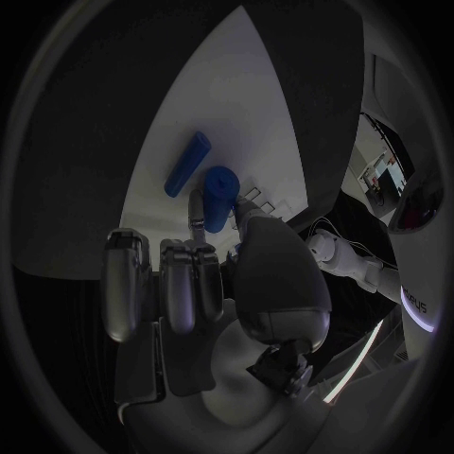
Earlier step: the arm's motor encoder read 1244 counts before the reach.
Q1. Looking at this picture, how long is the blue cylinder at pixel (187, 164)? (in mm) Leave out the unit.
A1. 50

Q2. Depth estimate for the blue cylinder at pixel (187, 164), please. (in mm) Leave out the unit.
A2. 87

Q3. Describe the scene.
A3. A dark robotic hand with thick fingers reaches over a pale table where there are blue cylindrical objects and some thin wire-like pieces. To the right are a white robot arm and part of a robot body with a glowing strip. The view is dim and has a round fisheye edge.

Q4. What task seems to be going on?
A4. Grasping or handling an object

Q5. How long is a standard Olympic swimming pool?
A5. 50 metres

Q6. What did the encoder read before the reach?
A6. The encoder read 1244 counts before the reach.

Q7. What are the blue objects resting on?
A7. The blue objects are on a pale table surface.

